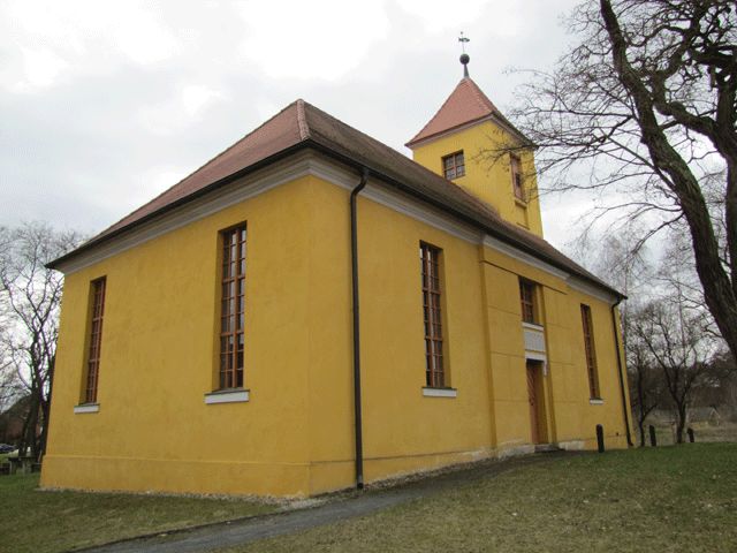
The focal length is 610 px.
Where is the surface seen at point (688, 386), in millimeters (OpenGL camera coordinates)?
(17117, -5891, -32469)

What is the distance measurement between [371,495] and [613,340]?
57.0 feet

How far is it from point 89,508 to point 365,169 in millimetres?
8029

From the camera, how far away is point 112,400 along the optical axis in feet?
45.7

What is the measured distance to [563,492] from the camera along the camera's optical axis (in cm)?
838

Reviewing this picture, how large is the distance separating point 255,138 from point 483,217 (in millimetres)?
6331

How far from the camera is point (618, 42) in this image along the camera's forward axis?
910 centimetres

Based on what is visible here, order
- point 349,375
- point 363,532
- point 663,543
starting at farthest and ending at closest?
point 349,375
point 363,532
point 663,543

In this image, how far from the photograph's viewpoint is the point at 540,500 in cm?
795

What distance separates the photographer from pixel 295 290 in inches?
408

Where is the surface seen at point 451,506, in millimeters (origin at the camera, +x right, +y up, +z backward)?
(1091, -3002, -7922)

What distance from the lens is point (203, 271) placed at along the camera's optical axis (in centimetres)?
1238

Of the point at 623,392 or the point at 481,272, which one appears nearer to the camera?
the point at 481,272

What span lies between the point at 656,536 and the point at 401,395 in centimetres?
593

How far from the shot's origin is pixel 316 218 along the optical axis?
10.6 meters

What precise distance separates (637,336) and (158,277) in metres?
31.1

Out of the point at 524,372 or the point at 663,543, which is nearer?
the point at 663,543

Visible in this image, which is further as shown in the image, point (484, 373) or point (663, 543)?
point (484, 373)

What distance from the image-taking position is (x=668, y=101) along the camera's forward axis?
887 cm

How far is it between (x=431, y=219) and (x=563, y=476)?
6110 mm

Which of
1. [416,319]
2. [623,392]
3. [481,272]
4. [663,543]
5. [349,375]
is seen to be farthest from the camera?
[623,392]

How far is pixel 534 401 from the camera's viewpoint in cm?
1727

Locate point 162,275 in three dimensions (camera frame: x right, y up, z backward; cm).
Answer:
(-455, 1, -1341)
